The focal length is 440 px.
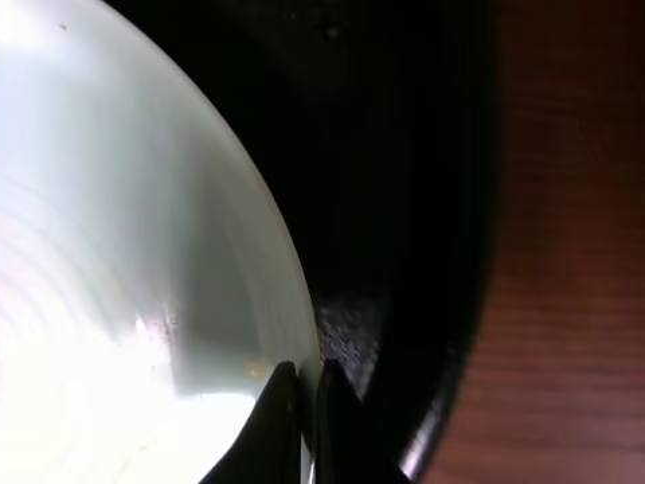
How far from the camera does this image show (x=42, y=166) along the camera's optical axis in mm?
102

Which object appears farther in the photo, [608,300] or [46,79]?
[608,300]

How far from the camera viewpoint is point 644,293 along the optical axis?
5.10 inches

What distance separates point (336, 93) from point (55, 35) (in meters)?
0.07

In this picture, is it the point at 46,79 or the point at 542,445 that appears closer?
the point at 46,79

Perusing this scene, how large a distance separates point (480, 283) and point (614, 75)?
0.218 feet

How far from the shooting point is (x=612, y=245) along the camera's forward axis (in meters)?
0.13

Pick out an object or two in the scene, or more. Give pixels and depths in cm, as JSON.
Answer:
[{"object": "tray", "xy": [415, 202], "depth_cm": 11.7}]

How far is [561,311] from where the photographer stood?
128 millimetres

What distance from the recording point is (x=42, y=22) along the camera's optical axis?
0.319ft

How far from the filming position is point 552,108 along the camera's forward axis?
0.12m

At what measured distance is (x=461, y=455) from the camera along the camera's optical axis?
0.429 ft

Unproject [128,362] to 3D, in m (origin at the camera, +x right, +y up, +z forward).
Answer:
(-0.050, -0.031, 0.110)

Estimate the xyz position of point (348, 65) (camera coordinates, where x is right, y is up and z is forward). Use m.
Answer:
(0.006, 0.045, 0.111)

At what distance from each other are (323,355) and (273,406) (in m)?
0.05

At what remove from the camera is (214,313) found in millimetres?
110

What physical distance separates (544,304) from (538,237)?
2.0 centimetres
